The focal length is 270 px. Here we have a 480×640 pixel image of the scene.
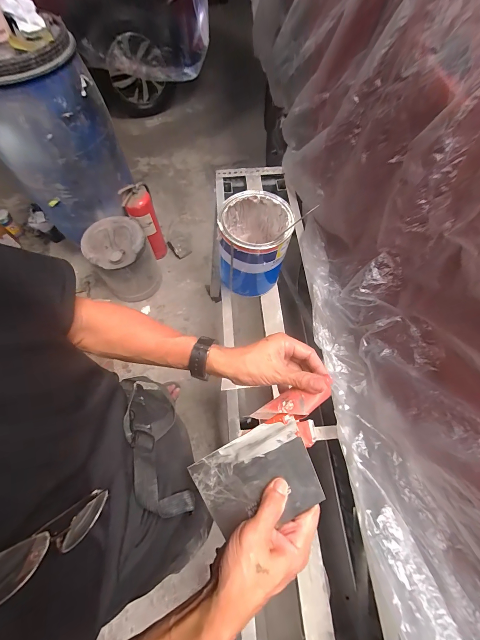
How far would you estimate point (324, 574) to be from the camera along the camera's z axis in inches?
19.97

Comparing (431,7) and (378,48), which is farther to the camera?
(378,48)

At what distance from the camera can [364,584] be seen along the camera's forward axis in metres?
0.603

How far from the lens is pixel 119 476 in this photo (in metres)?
0.276

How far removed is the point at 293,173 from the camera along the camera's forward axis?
0.846m

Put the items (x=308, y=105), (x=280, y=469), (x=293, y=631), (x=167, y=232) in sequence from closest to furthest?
(x=280, y=469), (x=308, y=105), (x=293, y=631), (x=167, y=232)

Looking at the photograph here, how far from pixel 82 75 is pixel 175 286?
1.029 m

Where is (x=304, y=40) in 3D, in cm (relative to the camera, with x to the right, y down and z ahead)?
(19.2, -83.7, 79.5)

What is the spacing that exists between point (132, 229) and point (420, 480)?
145.9cm

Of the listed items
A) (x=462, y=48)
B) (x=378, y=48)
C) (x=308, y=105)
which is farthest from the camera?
(x=308, y=105)

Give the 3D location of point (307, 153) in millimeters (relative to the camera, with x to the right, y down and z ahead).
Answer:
(191, -474, 761)

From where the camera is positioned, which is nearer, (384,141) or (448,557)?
(448,557)

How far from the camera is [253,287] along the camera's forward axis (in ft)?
2.224

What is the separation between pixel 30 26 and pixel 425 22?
1397mm

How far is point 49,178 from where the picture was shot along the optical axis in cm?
115.5

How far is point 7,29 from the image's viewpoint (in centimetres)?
93.3

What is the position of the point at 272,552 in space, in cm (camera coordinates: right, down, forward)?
(3.1, 22.5, 26.6)

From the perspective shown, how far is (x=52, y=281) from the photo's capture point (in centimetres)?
30.1

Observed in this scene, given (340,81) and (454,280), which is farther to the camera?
(340,81)

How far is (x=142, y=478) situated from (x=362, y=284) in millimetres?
551

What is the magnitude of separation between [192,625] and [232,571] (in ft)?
0.215

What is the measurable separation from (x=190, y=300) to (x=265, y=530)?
146.4cm

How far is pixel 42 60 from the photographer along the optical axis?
888 mm
